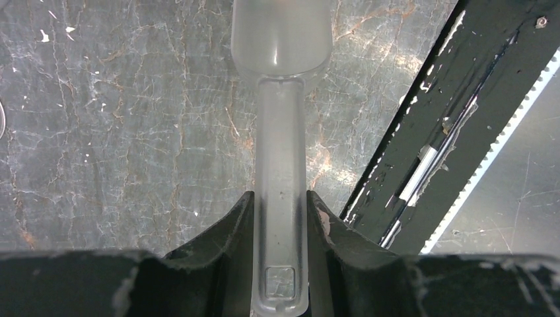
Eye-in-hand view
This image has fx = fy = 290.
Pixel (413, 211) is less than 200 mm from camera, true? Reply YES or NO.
NO.
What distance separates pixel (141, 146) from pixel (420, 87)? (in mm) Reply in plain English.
It's about 305 mm.
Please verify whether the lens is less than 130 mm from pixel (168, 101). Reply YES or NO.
NO.
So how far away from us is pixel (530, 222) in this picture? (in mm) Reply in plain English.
Approximately 362 mm.
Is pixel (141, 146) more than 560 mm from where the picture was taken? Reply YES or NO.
NO.
